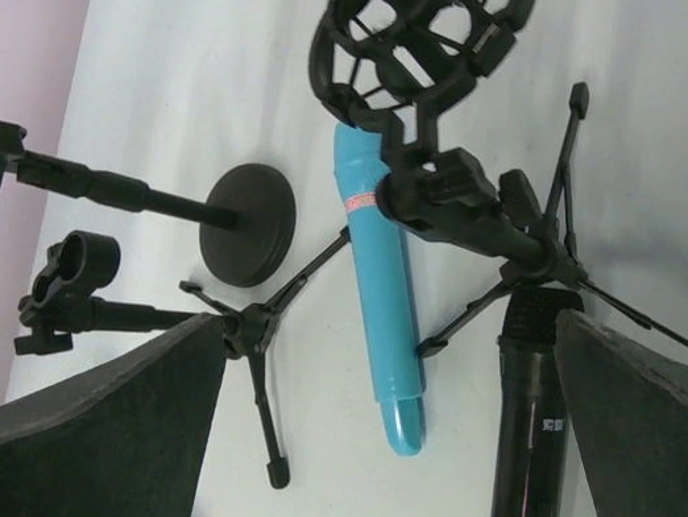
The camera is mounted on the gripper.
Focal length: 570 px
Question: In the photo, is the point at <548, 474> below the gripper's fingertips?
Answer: Yes.

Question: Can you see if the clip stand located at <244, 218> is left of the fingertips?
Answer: Yes.

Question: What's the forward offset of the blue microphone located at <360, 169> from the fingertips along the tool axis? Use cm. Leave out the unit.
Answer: 21.3

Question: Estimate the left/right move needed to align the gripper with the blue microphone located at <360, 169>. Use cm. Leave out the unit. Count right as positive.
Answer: -2.1

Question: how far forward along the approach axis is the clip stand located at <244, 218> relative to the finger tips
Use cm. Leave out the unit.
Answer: 25.4

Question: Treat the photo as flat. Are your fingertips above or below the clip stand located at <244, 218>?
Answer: Below.

